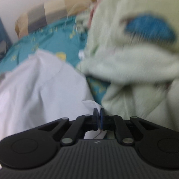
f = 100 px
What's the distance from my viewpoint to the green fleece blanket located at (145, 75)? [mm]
roughly 99 mm
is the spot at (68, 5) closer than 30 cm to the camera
no
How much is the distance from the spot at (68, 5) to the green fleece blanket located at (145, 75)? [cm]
roughly 86.9 cm
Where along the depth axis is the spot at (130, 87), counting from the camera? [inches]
roughly 5.7 in
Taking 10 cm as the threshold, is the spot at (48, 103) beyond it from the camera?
yes
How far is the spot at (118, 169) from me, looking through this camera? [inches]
roughly 1.4 in
